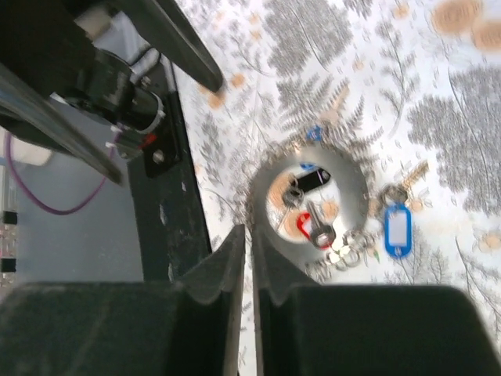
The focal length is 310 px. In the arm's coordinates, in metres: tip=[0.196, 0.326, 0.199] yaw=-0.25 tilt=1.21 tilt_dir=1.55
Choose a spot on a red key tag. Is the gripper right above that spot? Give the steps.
Red key tag: at (303, 222)
Spot straight below the gripper: (346, 255)
Error right in the picture ≈ -0.043 m
Error up in the picture ≈ 0.035 m
Picture right, in the arm's axes = (cos(yaw), sin(yaw)) = (cos(-0.25), sin(-0.25)) = (0.969, -0.247)
Picture up, in the arm's axes = (-sin(yaw), cos(yaw)) = (0.247, 0.969)
Move = error right * picture right + error up * picture up = -0.043 * (0.969, -0.247) + 0.035 * (0.247, 0.969) = (-0.033, 0.045) m
New position = tip + move = (0.196, 0.326) + (-0.033, 0.045) = (0.163, 0.371) m
Distance to move = sqrt((-0.033)^2 + 0.045^2) = 0.056 m
Lined up (within 0.02 m)? 0.056 >= 0.02, so no
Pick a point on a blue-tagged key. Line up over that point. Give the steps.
Blue-tagged key: at (397, 215)
Spot straight below the gripper: (346, 255)
Error right in the picture ≈ 0.049 m
Error up in the picture ≈ 0.034 m
Picture right, in the arm's axes = (cos(yaw), sin(yaw)) = (cos(-0.25), sin(-0.25)) = (0.969, -0.247)
Picture up, in the arm's axes = (-sin(yaw), cos(yaw)) = (0.247, 0.969)
Move = error right * picture right + error up * picture up = 0.049 * (0.969, -0.247) + 0.034 * (0.247, 0.969) = (0.056, 0.021) m
New position = tip + move = (0.196, 0.326) + (0.056, 0.021) = (0.252, 0.347) m
Distance to move = sqrt(0.056^2 + 0.021^2) = 0.060 m
Lined up to begin with (within 0.02 m)? 0.060 >= 0.02, so no
